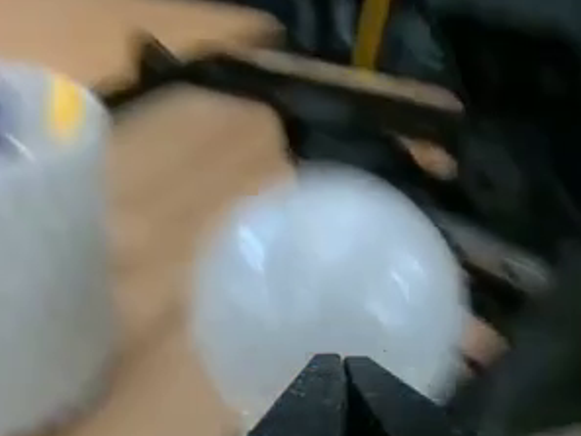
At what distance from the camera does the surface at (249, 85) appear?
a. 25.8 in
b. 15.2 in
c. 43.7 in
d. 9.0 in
a
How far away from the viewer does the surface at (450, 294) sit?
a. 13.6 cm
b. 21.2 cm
a
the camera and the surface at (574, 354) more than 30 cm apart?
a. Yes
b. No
b
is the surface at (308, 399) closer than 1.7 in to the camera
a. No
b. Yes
a
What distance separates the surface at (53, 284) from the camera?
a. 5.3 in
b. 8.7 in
b
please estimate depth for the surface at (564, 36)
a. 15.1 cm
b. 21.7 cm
a
